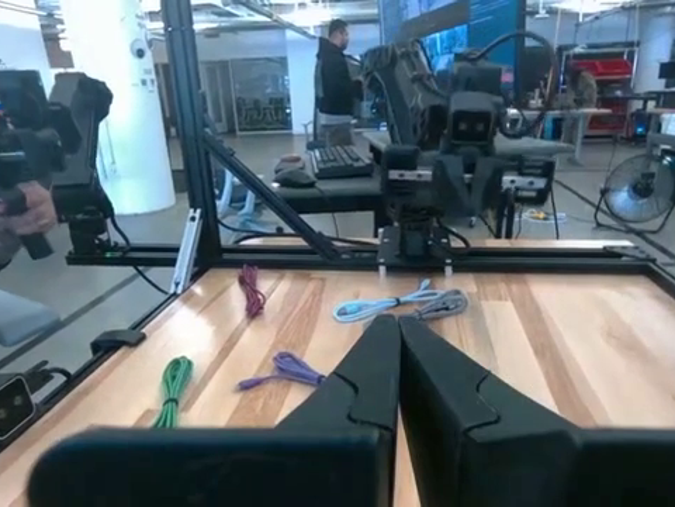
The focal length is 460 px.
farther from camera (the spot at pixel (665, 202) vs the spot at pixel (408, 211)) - the spot at pixel (665, 202)
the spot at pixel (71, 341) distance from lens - 2174 millimeters
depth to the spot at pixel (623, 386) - 438 millimeters
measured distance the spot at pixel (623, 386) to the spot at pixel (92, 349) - 593 millimeters
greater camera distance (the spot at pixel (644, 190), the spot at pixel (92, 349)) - the spot at pixel (644, 190)
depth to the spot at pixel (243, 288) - 700 millimeters
